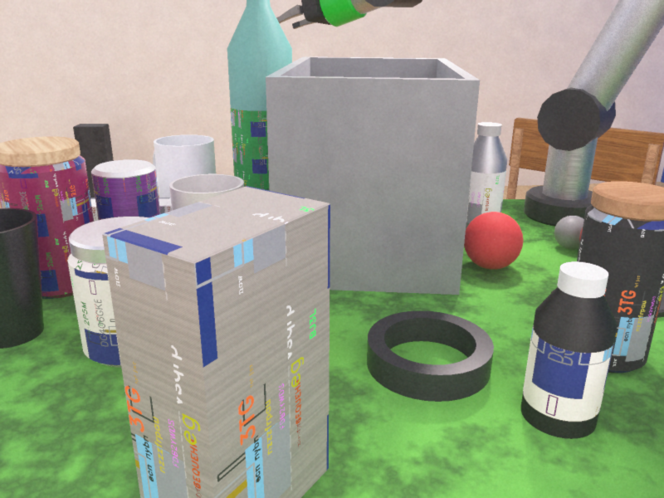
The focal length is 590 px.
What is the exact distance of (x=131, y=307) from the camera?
0.273 m

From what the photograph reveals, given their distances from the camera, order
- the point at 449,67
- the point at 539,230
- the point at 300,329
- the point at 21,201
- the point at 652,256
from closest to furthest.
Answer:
1. the point at 300,329
2. the point at 652,256
3. the point at 21,201
4. the point at 449,67
5. the point at 539,230

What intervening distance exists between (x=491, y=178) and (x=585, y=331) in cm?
40.9

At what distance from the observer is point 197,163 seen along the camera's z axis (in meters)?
0.795

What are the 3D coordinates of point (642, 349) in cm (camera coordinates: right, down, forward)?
(25.2, 8.2, 47.6)

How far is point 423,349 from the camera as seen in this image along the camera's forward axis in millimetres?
521

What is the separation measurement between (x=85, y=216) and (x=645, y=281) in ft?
1.705

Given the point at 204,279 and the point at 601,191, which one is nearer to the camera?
the point at 204,279

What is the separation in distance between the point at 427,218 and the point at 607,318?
237mm

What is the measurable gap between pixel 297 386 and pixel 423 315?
0.226 meters

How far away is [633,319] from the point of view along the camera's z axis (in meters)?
0.462

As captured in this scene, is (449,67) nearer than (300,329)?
No

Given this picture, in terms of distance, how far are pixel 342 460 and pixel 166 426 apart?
14.4 centimetres

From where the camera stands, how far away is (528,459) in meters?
0.391

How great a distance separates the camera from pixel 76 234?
47.3 centimetres

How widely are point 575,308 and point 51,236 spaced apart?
1.577 ft

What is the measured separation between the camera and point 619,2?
28.84 inches

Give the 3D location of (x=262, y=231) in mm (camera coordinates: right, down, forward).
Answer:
(-32, -8, 272)

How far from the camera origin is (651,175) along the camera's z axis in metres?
1.621

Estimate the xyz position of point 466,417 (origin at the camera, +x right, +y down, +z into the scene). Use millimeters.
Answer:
(99, 124, 432)

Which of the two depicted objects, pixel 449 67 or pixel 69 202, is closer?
pixel 69 202

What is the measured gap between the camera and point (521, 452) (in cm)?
39.7

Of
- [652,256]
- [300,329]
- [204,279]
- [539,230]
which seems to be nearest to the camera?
[204,279]
